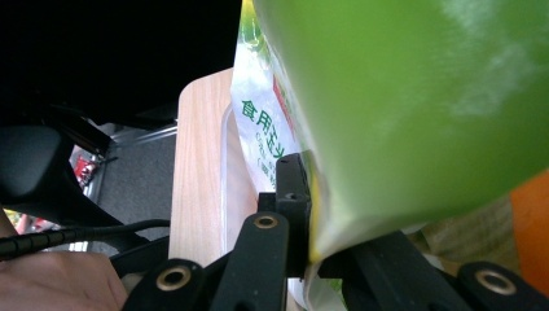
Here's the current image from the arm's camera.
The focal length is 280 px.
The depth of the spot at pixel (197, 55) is 891 millimetres.
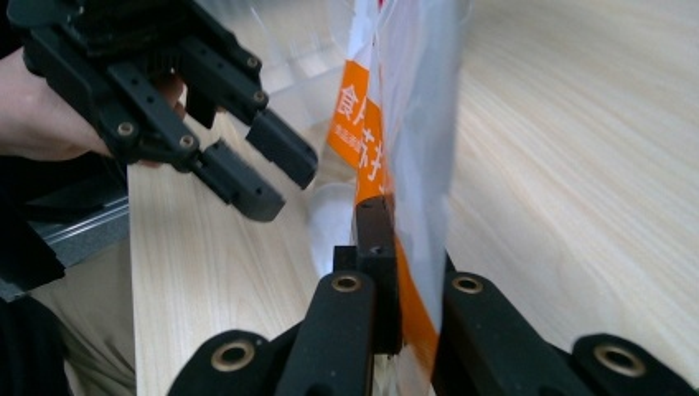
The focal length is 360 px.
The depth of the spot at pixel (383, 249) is 81 millimetres.
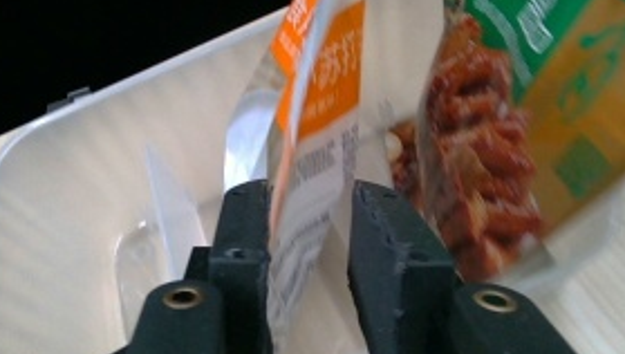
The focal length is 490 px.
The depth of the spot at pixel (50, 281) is 210 millimetres.
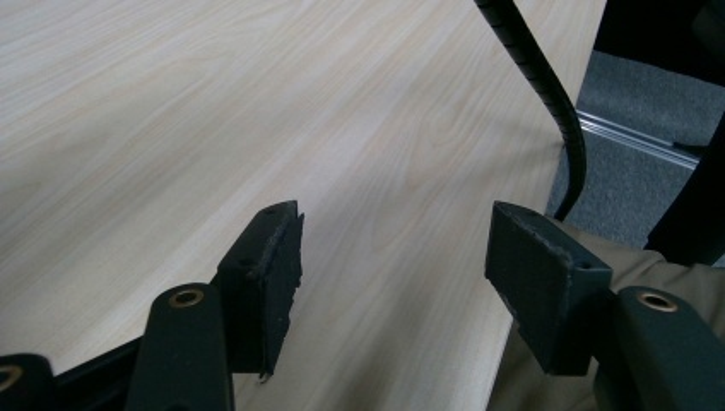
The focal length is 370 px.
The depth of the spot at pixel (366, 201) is 196 millimetres.
